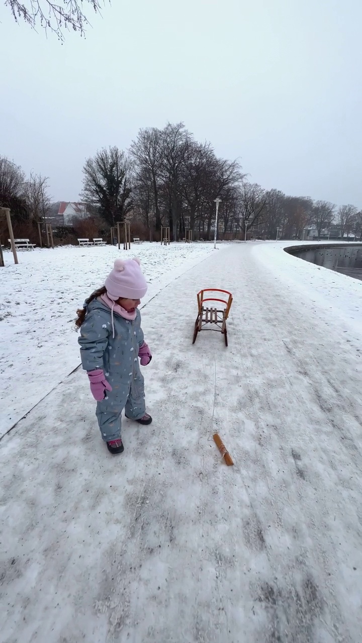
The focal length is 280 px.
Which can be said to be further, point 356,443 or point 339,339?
point 339,339

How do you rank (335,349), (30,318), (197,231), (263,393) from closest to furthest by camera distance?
(263,393)
(335,349)
(30,318)
(197,231)

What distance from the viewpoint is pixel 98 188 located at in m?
36.0

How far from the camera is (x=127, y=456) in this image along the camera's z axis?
2.38 metres

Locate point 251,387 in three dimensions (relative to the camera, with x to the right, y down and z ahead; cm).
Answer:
(87, 82, 341)

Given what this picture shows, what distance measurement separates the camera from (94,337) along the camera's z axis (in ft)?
6.68

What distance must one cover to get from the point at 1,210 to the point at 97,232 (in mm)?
12437

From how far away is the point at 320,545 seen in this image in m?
1.79

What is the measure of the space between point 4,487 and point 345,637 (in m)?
2.32

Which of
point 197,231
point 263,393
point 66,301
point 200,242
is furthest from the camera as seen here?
point 197,231

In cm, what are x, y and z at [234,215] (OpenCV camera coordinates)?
(1146, -2297, 5959)

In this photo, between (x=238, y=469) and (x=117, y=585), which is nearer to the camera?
(x=117, y=585)

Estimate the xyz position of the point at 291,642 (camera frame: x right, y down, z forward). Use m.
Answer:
(0.56, 1.63, 1.40)

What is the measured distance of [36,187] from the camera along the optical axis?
25.6 m

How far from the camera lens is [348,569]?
1.68 metres

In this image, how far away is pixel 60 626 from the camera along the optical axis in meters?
1.39

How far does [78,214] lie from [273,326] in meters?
51.8

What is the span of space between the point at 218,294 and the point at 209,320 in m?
3.21

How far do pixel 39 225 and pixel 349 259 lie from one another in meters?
38.7

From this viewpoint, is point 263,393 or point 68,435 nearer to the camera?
point 68,435

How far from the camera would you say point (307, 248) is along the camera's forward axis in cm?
5062

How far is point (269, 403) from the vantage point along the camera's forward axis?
3115mm

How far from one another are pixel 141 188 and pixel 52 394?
43.5 m
